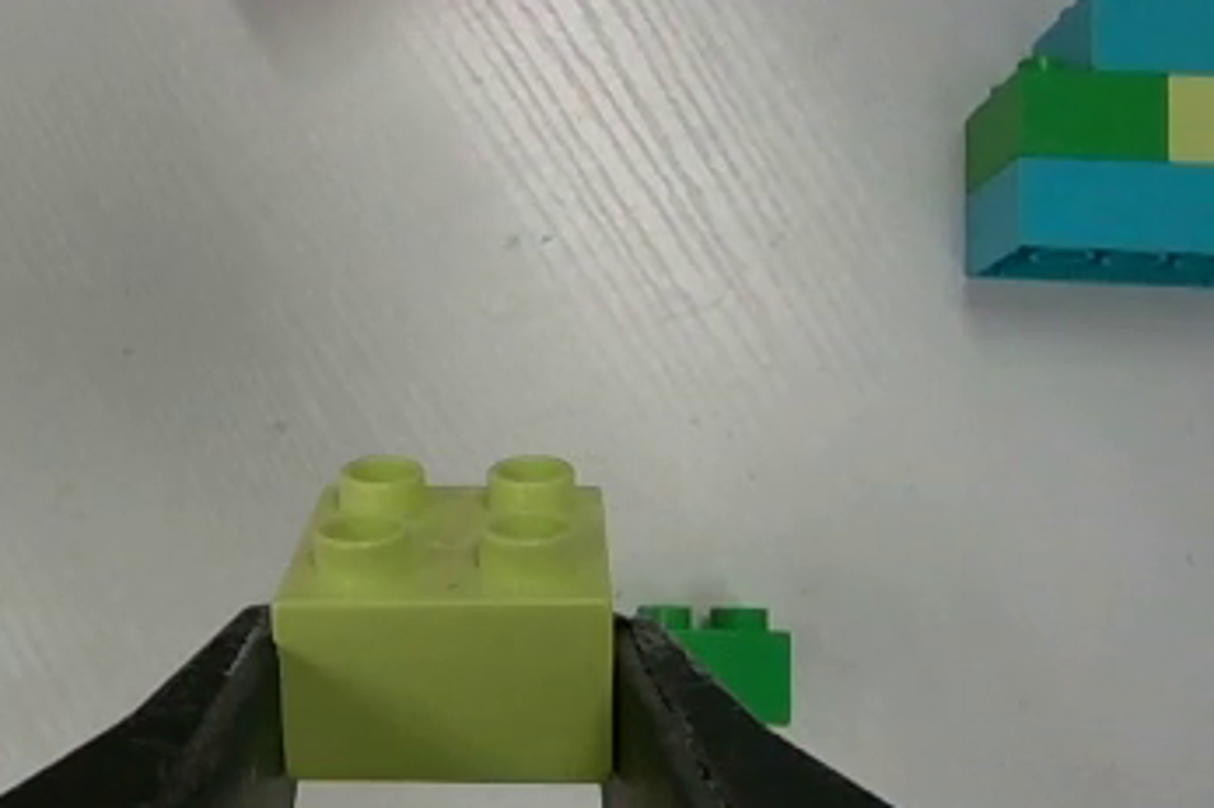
**How wide must the gripper open to fit around the yellow-green brick at (439, 610)? Reply in plain English.**
3.0 cm

**Tell me the distance from the viewpoint to the green lego at (1044, 113). Reply in plain English.**
Close to 28.5 cm.

**Estimate how far from the lens the yellow-green brick at (439, 610) is. Reply in plain English.**
Roughly 12.4 cm.

